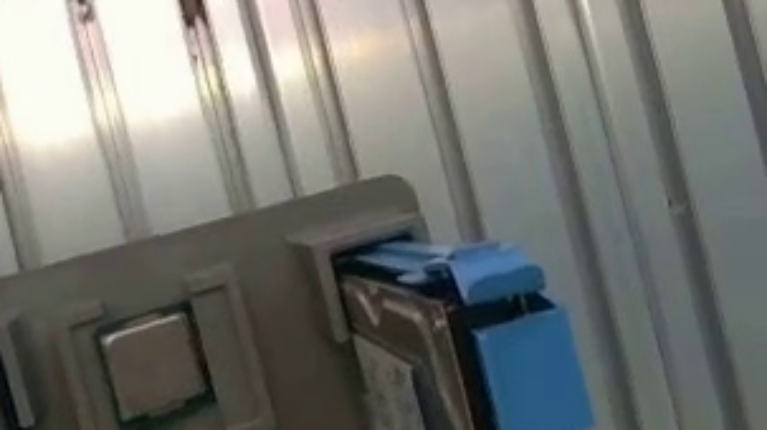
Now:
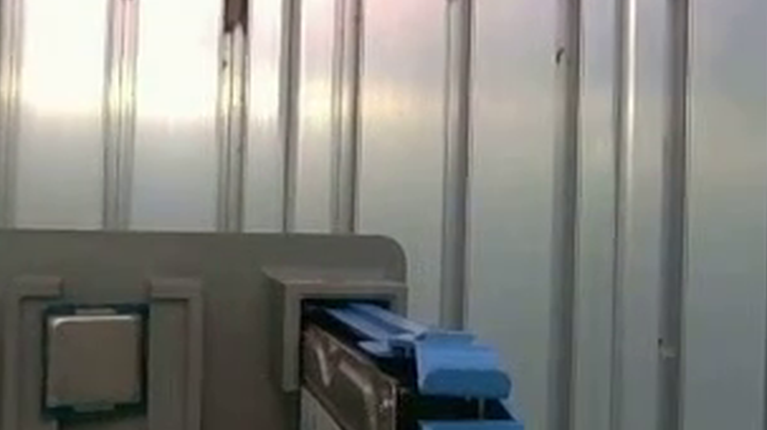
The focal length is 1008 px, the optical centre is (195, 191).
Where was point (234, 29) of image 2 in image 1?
[194, 22]
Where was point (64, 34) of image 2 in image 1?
[39, 71]
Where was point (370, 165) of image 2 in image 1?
[356, 112]
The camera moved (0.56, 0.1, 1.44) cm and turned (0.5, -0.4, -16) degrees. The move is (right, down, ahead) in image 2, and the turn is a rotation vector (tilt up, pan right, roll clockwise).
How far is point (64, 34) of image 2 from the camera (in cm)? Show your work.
Same point in image 1: (39, 71)
Lens distortion: small
With the camera's turn undone = (39, 71) rotated by (-0.5, 0.4, 16) degrees = (84, 43)
Disparity in x = 84 − 64 = 20 px
Pixels from centre = 84 − 195 = -111 px
Depth = (focal length × move right − pixels from centre × move ahead) / disparity = (1008 × 0.56 − (-111) × 1.44) / 20 = (564.48 − (-159.84)) / 20 = 724.32 / 20 = 36.2 cm
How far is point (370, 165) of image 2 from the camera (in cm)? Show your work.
Same point in image 1: (356, 112)
Lens distortion: small
With the camera's turn undone = (356, 112) rotated by (-0.5, 0.4, 16) degrees = (377, 169)
Disparity in x = 377 − 370 = 7 px, too small to triangulate
Estimated depth ≈ 35.6 cm
